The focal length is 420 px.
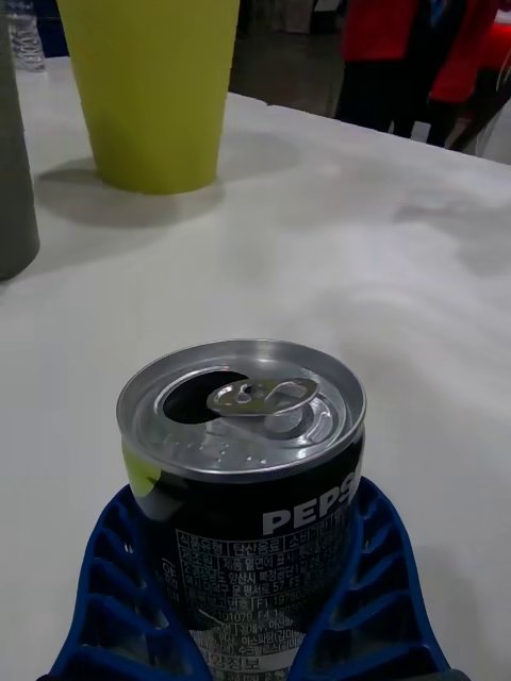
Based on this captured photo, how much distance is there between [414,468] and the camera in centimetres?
25.3

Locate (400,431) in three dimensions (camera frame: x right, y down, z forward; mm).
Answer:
(96, 58, 274)

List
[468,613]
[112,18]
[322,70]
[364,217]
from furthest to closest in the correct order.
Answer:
[322,70] → [364,217] → [112,18] → [468,613]

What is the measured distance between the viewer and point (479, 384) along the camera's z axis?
1.036ft

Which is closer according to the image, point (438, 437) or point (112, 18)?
point (438, 437)

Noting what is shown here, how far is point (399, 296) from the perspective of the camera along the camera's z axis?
1.302 feet

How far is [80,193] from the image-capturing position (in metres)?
0.491

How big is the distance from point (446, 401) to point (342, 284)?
151 millimetres

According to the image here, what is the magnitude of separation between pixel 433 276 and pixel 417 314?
8.2 centimetres

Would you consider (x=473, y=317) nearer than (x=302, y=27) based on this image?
Yes

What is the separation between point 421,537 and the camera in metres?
0.221

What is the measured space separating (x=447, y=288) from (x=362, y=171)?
12.50 inches

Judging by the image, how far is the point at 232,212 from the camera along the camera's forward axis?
0.495 meters

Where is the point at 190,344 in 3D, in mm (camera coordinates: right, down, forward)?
(-48, 1, 316)

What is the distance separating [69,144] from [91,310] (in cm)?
40.9

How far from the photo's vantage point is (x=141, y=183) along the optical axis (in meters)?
0.500

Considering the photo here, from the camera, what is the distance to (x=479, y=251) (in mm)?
488

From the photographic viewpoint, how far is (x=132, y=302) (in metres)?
0.347

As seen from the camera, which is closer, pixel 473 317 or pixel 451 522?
pixel 451 522

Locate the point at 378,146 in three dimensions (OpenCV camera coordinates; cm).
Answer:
(23.0, -36.3, 76.9)

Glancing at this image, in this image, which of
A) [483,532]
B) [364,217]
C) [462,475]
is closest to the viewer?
[483,532]

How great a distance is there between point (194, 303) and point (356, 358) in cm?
14.0

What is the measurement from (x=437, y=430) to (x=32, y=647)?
248 mm
